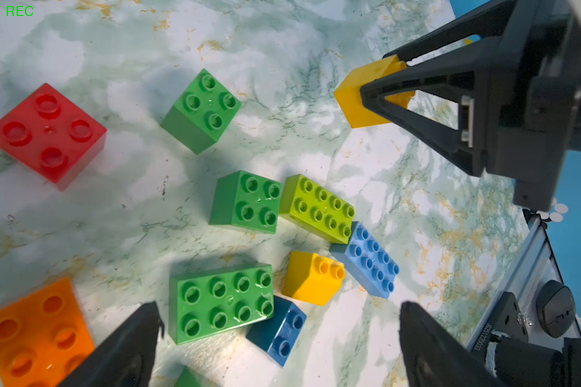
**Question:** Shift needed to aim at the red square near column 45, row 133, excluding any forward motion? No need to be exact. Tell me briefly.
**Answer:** Slide 10 centimeters to the left and 4 centimeters up.

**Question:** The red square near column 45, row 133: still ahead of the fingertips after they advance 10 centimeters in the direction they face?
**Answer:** no

